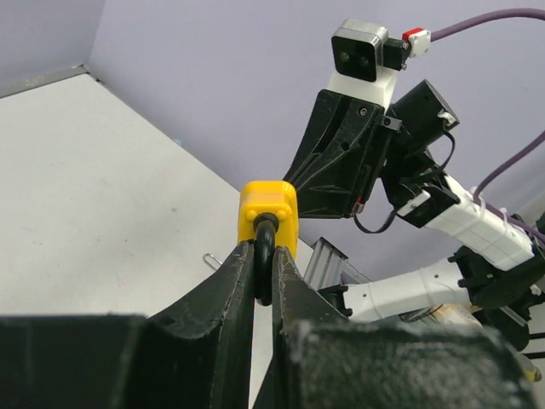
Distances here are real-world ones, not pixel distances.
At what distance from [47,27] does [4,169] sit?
31.9 cm

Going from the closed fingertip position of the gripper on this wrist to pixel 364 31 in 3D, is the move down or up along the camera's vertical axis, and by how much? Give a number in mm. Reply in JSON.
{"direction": "up", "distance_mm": 156}

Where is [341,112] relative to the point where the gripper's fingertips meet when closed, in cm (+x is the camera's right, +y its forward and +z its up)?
(6.1, 15.9, 9.5)

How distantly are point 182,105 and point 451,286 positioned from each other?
0.706 meters

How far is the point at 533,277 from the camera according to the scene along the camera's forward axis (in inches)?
19.94

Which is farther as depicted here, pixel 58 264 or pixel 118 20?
pixel 118 20

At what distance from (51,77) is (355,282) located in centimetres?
86.4

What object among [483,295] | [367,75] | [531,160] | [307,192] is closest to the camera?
[307,192]

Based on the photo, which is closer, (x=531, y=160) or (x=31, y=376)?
(x=31, y=376)

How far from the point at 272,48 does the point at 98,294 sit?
0.574 meters

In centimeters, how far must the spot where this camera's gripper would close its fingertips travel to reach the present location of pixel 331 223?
81.1

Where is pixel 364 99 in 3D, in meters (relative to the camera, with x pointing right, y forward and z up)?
(0.077, 0.308, 0.088)

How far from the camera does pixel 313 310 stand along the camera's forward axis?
3.19 inches

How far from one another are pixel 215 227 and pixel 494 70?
0.634 metres

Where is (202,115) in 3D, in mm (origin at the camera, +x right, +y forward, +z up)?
(-170, 901, 216)

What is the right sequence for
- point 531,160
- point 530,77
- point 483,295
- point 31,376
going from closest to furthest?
point 31,376, point 483,295, point 530,77, point 531,160

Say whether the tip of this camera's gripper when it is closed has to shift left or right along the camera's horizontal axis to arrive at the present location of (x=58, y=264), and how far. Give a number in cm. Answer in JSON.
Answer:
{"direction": "left", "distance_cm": 32.8}

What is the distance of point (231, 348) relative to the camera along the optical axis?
0.069 m

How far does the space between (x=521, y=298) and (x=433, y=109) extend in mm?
1364

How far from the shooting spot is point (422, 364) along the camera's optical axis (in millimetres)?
31

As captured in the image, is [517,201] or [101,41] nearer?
[517,201]

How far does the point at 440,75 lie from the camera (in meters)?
0.726

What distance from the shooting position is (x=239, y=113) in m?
0.868

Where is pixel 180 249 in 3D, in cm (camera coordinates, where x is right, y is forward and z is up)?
(-17.6, 71.2, -8.6)

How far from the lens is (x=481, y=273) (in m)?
0.543

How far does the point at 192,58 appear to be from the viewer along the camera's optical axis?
837mm

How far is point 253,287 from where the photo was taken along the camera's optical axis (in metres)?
0.119
